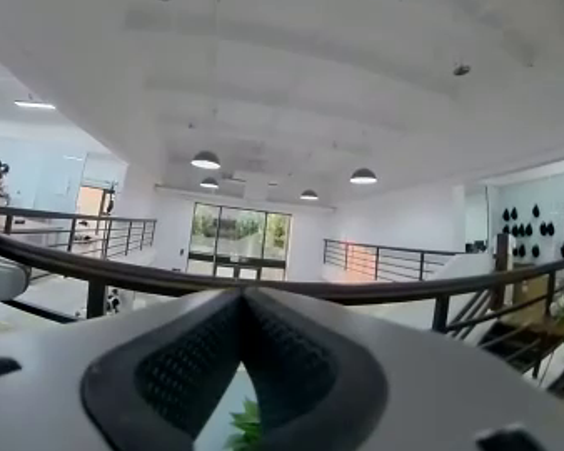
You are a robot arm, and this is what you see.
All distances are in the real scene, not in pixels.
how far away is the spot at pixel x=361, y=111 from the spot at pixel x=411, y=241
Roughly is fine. Approx. 279 cm
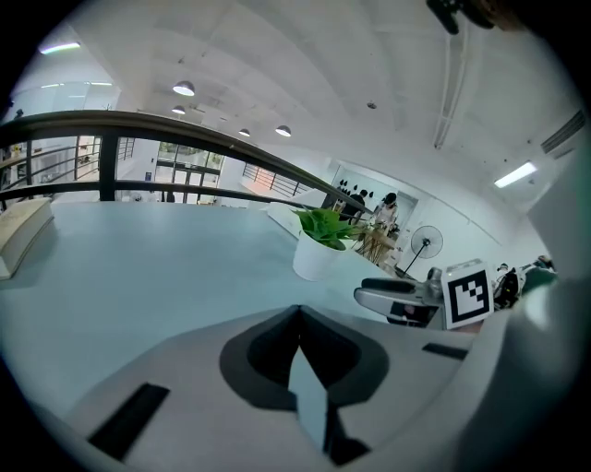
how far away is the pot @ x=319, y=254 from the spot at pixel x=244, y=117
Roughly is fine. Approx. 697 cm
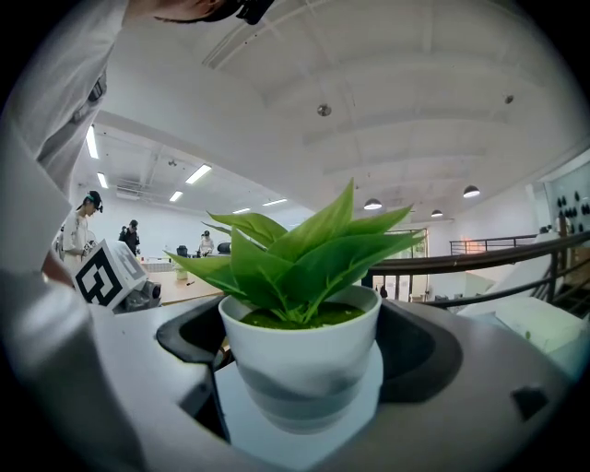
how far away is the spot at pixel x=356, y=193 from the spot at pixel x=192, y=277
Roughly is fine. Approx. 568 cm
